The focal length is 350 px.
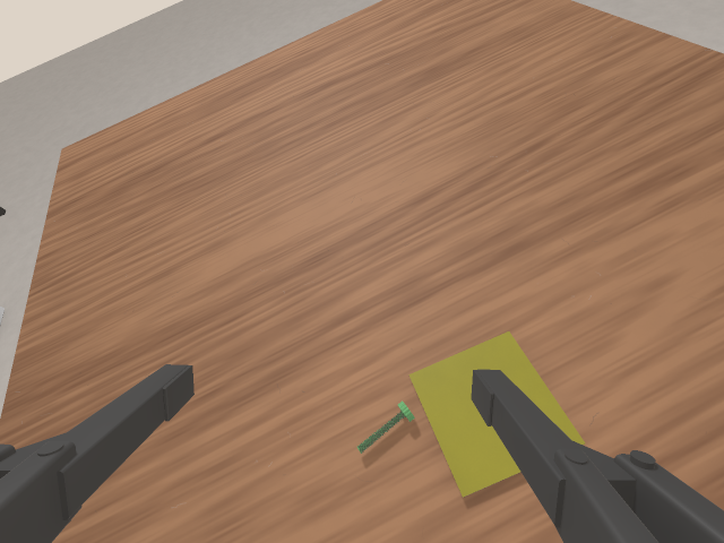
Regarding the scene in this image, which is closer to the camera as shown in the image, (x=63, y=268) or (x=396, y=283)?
(x=396, y=283)

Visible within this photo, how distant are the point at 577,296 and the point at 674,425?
0.099 m

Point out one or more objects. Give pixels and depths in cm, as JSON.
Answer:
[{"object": "tile", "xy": [463, 422], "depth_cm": 24.3}, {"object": "bolt", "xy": [387, 427], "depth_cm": 25.0}]

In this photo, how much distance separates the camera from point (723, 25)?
140.3cm

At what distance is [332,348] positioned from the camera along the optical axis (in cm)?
30.3

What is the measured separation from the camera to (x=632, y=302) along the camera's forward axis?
0.266 meters

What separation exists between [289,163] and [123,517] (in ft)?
1.285

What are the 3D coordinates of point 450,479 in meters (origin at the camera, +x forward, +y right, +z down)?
(0.232, 0.058, 0.136)

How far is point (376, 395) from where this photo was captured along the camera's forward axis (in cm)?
27.3

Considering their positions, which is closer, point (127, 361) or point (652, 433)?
point (652, 433)

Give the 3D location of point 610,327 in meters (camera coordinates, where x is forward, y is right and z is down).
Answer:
(0.260, 0.183, 0.041)

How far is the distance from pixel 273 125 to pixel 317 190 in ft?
0.586

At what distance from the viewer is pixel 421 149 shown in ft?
1.368

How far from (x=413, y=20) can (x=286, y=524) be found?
0.716 m

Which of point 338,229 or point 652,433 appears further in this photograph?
point 338,229

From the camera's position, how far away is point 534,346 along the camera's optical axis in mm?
265

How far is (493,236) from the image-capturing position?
0.327 meters

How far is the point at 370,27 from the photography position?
62.8 cm
